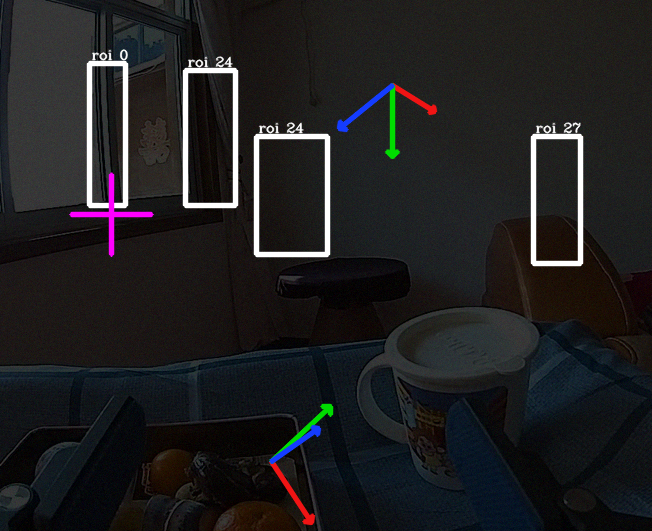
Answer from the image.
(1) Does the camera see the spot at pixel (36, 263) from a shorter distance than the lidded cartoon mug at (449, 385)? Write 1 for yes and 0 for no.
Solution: 0
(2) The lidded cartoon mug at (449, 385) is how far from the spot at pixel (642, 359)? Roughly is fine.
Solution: Measured point to point, the spot at pixel (642, 359) and the lidded cartoon mug at (449, 385) are 0.8 metres apart.
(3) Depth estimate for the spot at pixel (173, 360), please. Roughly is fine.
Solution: The estimated depth of the spot at pixel (173, 360) from the camera is 2.0 metres.
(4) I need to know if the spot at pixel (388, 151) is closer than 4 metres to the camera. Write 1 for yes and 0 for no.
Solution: 1
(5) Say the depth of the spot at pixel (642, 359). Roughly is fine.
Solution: From the lens, the spot at pixel (642, 359) is about 0.8 metres away.
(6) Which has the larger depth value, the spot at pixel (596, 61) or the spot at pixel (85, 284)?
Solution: Of the pair the spot at pixel (596, 61) and the spot at pixel (85, 284), the one farther out is the spot at pixel (596, 61).
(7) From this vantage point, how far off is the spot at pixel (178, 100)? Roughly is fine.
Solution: Relative to the camera, the spot at pixel (178, 100) sits at a depth of 2.2 metres.
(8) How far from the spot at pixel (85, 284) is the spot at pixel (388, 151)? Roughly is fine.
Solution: The spot at pixel (85, 284) lies at a distance from the spot at pixel (388, 151) of about 1.6 metres.
